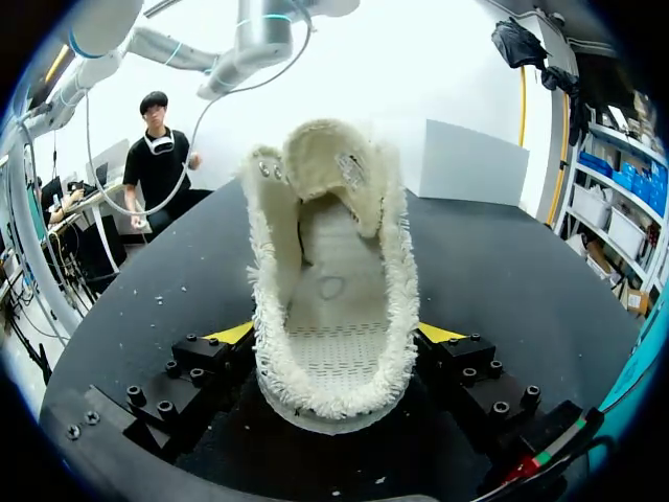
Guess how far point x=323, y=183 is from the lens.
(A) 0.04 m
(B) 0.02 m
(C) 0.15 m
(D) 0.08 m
(C) 0.15 m
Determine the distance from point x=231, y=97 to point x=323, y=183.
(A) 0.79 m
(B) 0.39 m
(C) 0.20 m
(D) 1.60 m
(D) 1.60 m
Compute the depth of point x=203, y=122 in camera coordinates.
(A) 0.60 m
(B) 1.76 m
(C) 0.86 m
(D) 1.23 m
(D) 1.23 m
